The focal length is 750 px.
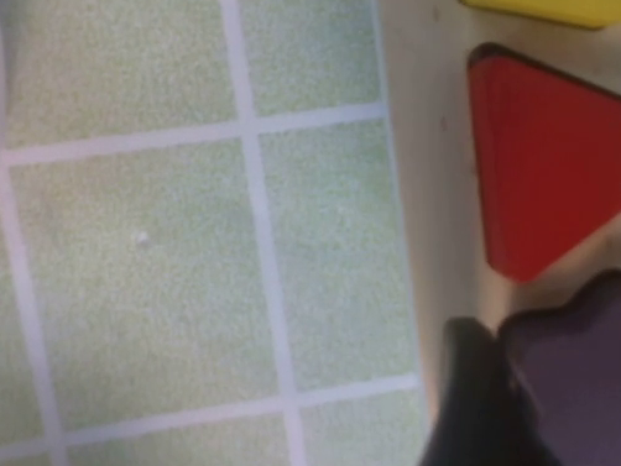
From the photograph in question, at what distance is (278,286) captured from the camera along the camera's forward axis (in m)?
0.129

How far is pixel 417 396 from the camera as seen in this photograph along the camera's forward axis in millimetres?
134

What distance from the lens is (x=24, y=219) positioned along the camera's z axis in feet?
0.410

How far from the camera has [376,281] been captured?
13.0 centimetres

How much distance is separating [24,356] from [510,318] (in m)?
0.083

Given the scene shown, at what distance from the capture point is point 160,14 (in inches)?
4.77

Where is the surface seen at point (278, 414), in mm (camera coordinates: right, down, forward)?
(-6, 32, 133)

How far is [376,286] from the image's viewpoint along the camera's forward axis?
0.130m

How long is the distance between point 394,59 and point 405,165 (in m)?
0.017

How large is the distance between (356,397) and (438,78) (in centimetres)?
5.7

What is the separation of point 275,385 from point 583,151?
0.213ft

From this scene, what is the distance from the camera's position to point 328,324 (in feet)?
0.430

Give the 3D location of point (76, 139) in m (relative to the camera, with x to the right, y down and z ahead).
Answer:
(-0.038, -0.015, 0.123)

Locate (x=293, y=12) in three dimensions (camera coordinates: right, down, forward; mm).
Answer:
(-3, -36, 122)

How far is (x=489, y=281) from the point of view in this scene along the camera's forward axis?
12.6 cm

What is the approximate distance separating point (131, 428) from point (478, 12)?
9.1 centimetres

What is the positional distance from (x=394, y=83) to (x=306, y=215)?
0.027 meters

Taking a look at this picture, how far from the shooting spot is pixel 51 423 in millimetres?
131
